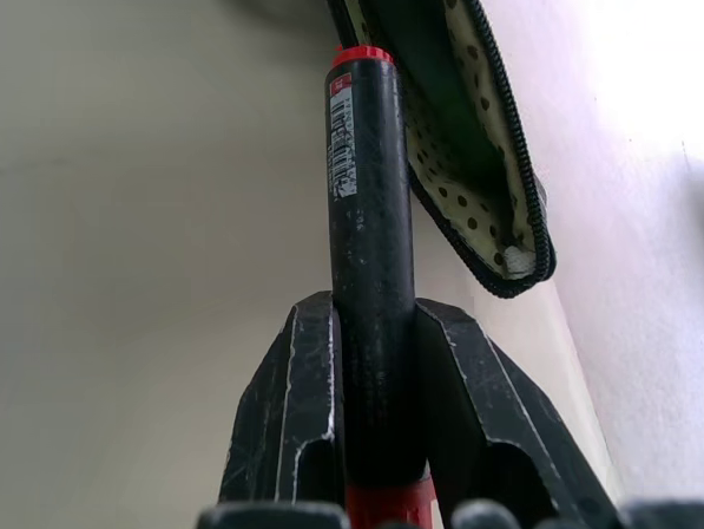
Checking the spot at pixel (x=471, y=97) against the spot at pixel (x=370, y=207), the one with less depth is the spot at pixel (x=370, y=207).
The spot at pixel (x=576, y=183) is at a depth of 10.7 inches.
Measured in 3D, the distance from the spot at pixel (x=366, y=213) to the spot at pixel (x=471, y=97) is 2.9 inches.
